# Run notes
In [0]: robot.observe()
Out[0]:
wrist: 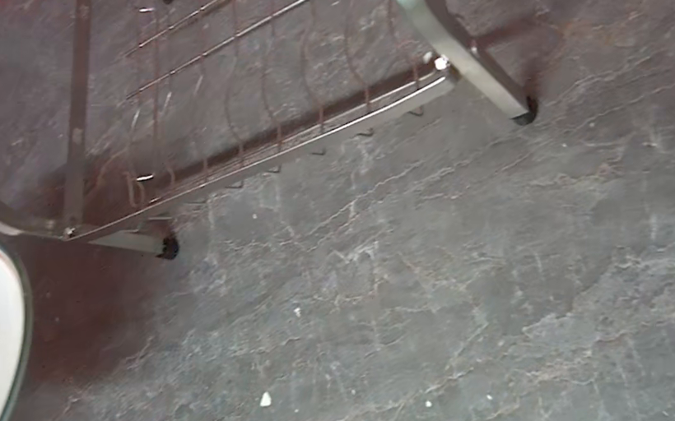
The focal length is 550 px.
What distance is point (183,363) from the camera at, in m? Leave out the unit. 0.456
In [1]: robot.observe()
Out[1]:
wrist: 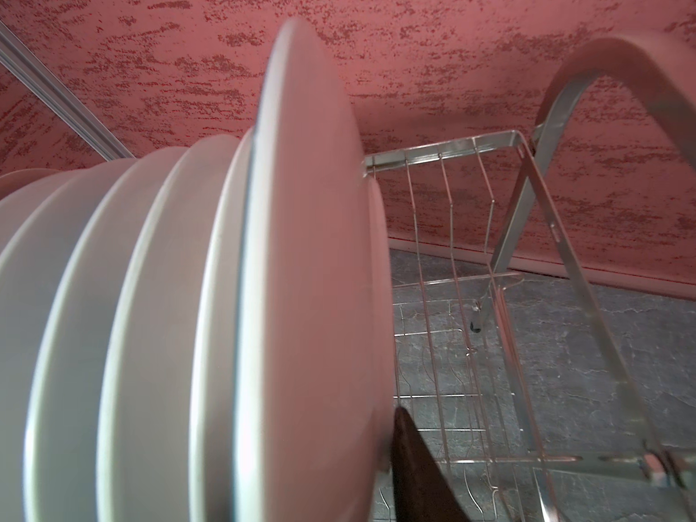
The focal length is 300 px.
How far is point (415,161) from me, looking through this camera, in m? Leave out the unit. 0.216
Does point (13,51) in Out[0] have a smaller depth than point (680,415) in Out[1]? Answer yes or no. No.
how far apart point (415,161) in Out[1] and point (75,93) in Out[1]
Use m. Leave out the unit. 0.662
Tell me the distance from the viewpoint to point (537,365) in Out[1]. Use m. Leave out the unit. 0.427
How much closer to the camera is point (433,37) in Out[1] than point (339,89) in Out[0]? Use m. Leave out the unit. 0.123
